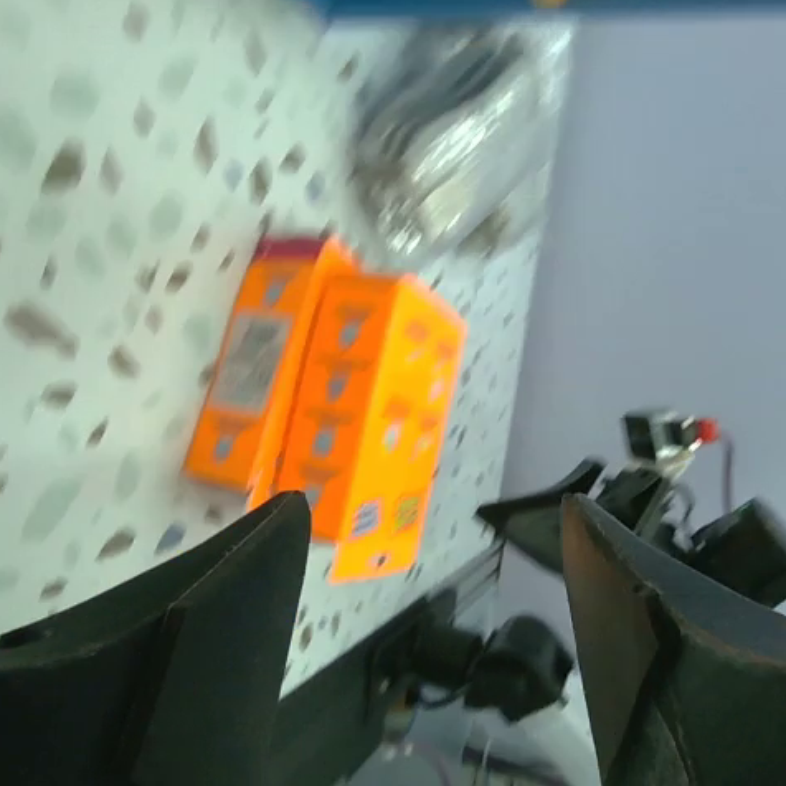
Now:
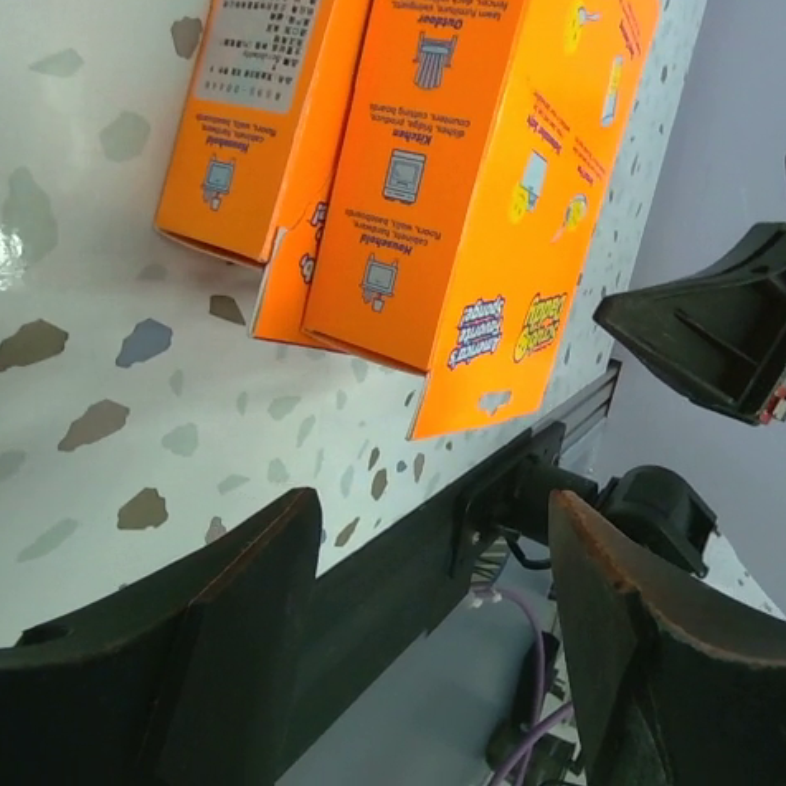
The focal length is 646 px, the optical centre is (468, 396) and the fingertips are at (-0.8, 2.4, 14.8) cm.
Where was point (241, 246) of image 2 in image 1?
[237, 481]
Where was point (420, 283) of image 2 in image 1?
[333, 495]
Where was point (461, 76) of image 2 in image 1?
[350, 396]
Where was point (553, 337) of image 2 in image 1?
[416, 519]
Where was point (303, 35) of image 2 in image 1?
[268, 378]
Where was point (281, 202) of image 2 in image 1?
[258, 456]
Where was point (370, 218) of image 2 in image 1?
[306, 464]
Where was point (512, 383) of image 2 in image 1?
[391, 548]
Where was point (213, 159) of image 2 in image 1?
[220, 436]
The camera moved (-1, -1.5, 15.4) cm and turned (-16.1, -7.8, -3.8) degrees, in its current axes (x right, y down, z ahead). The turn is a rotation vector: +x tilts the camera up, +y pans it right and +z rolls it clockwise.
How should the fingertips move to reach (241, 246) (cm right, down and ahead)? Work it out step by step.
Match in image 1: (237, 481)
Lens distortion: small
Without the rotation = (237, 481) rotated by (16.1, 7.8, 3.8) degrees = (333, 286)
Parallax in x = 333 - 241 = 92 px
Pixels from centre = 333 - 468 = -135 px
Depth = (focal length * move right - pixels from centre * move ahead) / parallax = (646 * (-1) - (-135) * 15.4) / 92 = (-646 - (-2079)) / 92 = 1433 / 92 = 15.6 cm
Right of the camera = (x - centre x) * depth / focal length = (241 - 468) * 15.6 / 646 = -5.5 cm
Down from the camera = (y - centre y) * depth / focal length = (246 - 396) * 15.6 / 646 = -3.6 cm
From the fingertips = (right, down, depth) - fingertips = (-5.5, -3.6, 15.6) - (-0.8, 2.4, 14.8) = (-4.7, -6.0, 0.8) cm
Is that point where the fingertips would close? no
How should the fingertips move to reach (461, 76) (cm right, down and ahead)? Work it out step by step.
Match in image 1: (350, 396)
Lens distortion: small
Without the rotation = (350, 396) rotated by (16.1, 7.8, 3.8) degrees = (443, 206)
Parallax in y = 206 - 76 = 130 px
Pixels from centre = 206 - 396 = -190 px
Depth = (focal length * move down - pixels from centre * move ahead) / parallax = (646 * (-1.5) - (-190) * 15.4) / 130 = (-969 - (-2926)) / 130 = 1957 / 130 = 15.1 cm
Right of the camera = (x - centre x) * depth / focal length = (461 - 468) * 15.1 / 646 = -0.2 cm
Down from the camera = (y - centre y) * depth / focal length = (76 - 396) * 15.1 / 646 = -7.5 cm
From the fingertips = (right, down, depth) - fingertips = (-0.2, -7.5, 15.1) - (-0.8, 2.4, 14.8) = (0.6, -9.9, 0.3) cm
Is that point where the fingertips would close? no
